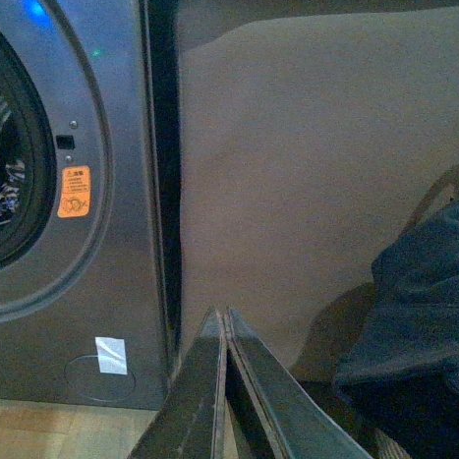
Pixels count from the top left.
Relative to the jaws, the side-to-side position of the dark navy clothes located at (434, 301) is 16.3 centimeters to the right.
Ignoring sideways offset, the dark navy clothes located at (434, 301) are ahead of the fingertips along the gripper's pointing direction by 12.5 centimeters.
